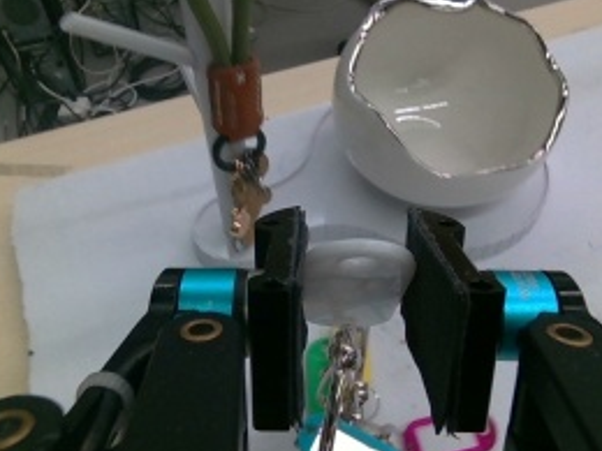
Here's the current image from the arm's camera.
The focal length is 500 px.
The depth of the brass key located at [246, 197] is 265 mm.
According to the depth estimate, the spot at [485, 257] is 313 mm from the camera.
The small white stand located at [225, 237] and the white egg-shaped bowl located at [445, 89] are 182 mm apart.
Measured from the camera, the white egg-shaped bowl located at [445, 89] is 346 mm away.
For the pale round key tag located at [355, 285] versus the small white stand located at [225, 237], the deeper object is the small white stand.
